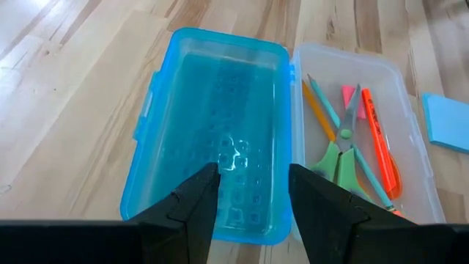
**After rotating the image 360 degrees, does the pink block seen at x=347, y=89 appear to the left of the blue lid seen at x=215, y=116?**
no

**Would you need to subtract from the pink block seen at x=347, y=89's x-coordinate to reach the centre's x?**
yes

